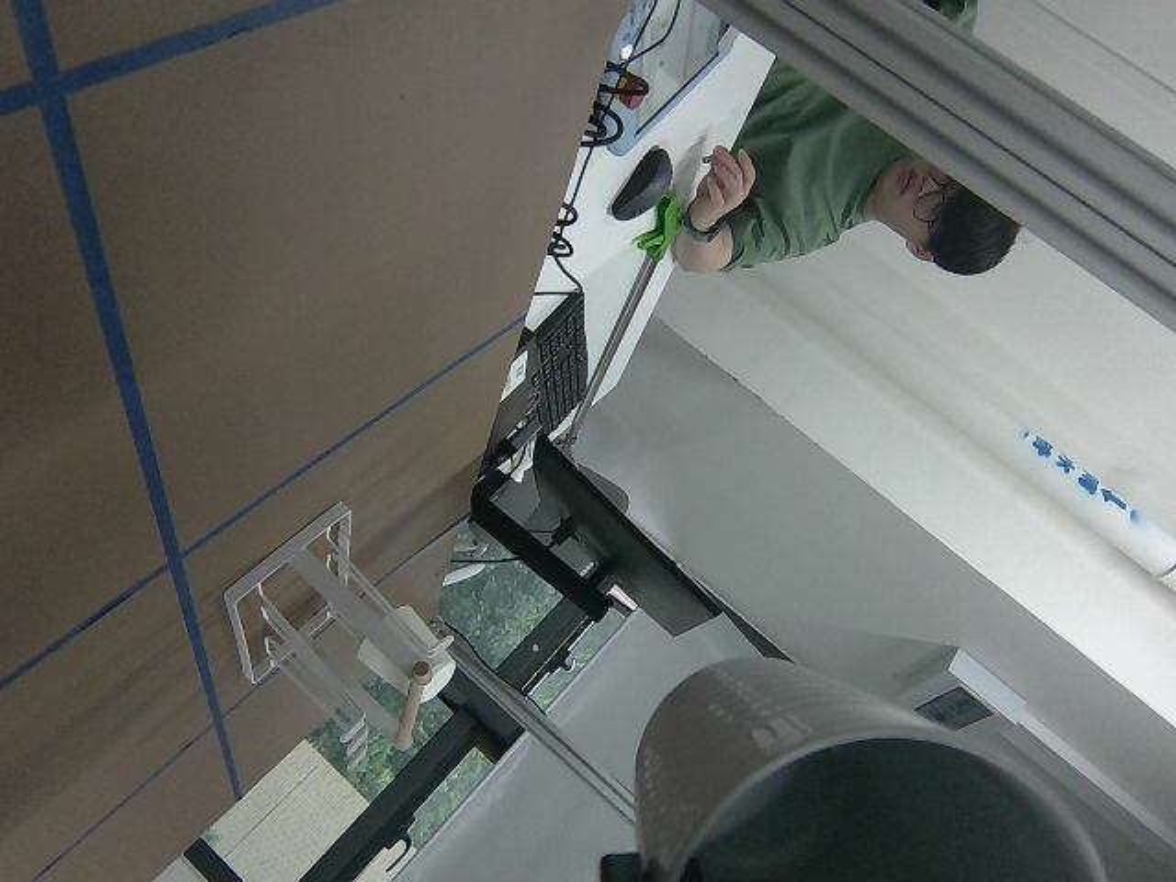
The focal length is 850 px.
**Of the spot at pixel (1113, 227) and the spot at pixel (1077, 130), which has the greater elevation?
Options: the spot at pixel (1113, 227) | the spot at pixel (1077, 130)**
the spot at pixel (1113, 227)

